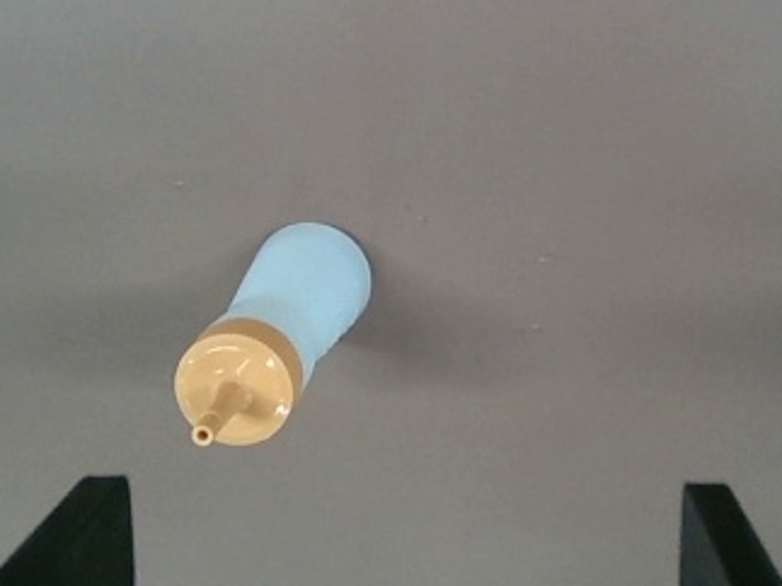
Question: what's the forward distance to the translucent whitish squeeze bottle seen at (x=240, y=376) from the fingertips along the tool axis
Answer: The translucent whitish squeeze bottle seen at (x=240, y=376) is 23.3 centimetres ahead.

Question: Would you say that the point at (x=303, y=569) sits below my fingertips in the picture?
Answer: Yes.

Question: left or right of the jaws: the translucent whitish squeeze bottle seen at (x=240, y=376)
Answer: The answer is left.

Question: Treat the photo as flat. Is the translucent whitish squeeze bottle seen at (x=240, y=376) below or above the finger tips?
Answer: The translucent whitish squeeze bottle seen at (x=240, y=376) appears above the finger tips in the photo.

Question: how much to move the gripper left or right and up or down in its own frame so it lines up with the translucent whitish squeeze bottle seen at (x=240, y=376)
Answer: To line the gripper up with the translucent whitish squeeze bottle seen at (x=240, y=376) in its own frame, it should move 8.8 centimetres to the left and 6.0 centimetres down.

